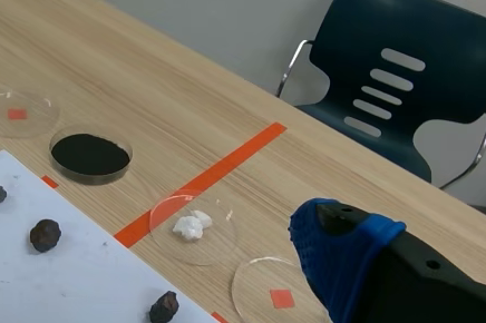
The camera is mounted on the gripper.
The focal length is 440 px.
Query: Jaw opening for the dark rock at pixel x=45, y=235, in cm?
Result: 2.7 cm, roughly.
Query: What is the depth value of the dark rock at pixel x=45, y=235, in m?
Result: The depth is 0.375 m.
